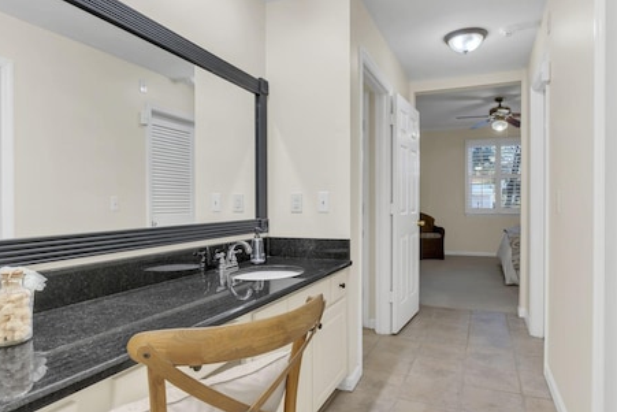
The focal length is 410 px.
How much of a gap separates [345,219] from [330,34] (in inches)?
44.4

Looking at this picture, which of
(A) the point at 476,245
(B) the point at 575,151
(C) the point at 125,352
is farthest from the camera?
(A) the point at 476,245

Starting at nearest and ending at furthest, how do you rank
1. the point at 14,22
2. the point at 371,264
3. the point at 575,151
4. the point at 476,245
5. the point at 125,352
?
1. the point at 125,352
2. the point at 14,22
3. the point at 575,151
4. the point at 371,264
5. the point at 476,245

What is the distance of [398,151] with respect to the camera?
3486 millimetres

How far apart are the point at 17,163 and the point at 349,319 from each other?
6.20ft

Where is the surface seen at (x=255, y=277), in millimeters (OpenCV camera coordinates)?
(-265, 355, 2046)

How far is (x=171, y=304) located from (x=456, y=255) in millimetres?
7557

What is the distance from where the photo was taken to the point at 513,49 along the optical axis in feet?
11.6

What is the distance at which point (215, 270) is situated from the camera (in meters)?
2.15

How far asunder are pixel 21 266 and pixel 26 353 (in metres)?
0.41

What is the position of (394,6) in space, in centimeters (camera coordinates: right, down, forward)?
(59, -137, 278)

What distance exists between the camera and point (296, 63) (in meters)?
2.57

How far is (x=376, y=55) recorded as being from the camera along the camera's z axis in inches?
122

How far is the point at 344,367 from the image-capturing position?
2367 millimetres

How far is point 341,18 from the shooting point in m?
2.46

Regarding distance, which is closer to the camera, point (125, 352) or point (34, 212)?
point (125, 352)

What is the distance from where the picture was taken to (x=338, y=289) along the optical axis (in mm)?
2277

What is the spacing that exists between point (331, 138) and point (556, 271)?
1.50 metres

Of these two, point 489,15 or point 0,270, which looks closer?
point 0,270

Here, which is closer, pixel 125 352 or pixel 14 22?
pixel 125 352

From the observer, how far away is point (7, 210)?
4.14 feet

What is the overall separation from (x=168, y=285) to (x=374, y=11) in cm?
230

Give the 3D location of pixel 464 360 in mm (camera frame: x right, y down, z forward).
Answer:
(1122, 1109, 2924)
